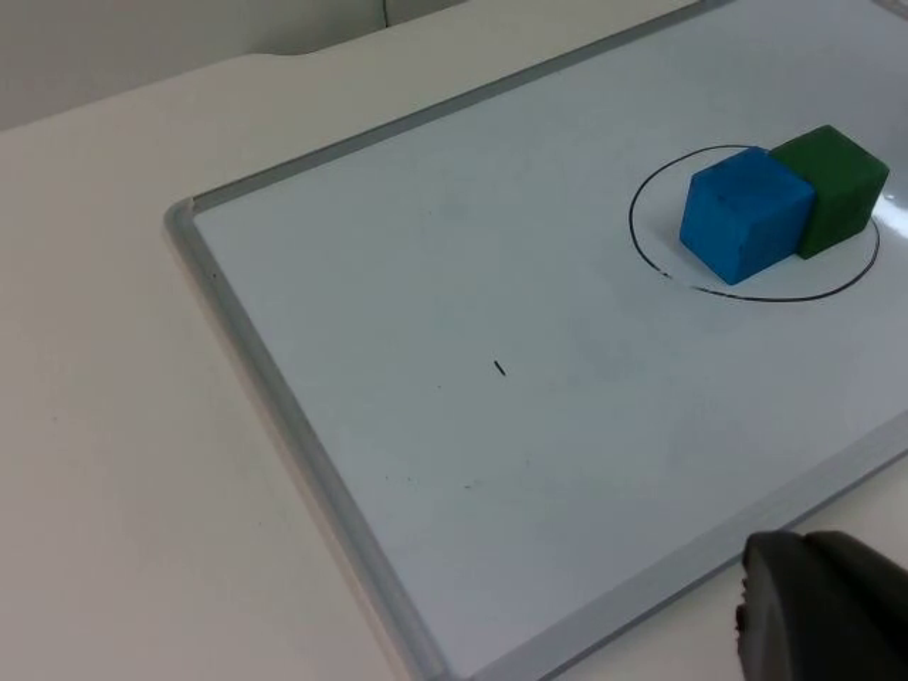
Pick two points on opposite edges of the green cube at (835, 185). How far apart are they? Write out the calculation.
Physical span ~ 6.7 cm
Opposite edges: (820, 128), (850, 238)
Span in the image = sqrt((850 - 820)**2 + (238 - 128)**2) = 114 px
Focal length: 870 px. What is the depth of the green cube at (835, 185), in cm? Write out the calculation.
Depth = focal length * physical span / span in the image = 870 * 6.7 / 114 = 51.1 cm
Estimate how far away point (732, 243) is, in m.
0.49
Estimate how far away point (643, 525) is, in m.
0.42
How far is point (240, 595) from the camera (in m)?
0.41
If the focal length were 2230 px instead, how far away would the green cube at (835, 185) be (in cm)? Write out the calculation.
Depth = focal length * physical span / span in the image = 2230 * 6.7 / 114 = 131.1 cm
